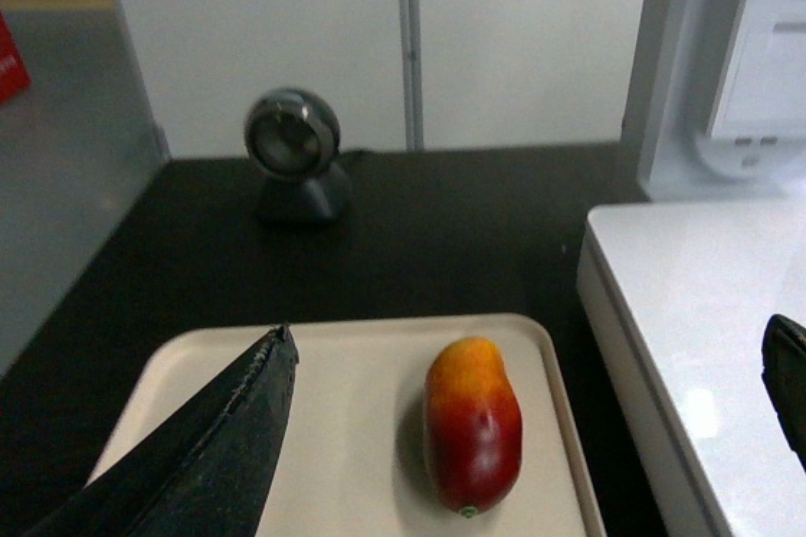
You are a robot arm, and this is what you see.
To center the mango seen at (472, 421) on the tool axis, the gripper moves 1 cm left and 20 cm down.
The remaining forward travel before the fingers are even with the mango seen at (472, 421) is 15 cm.
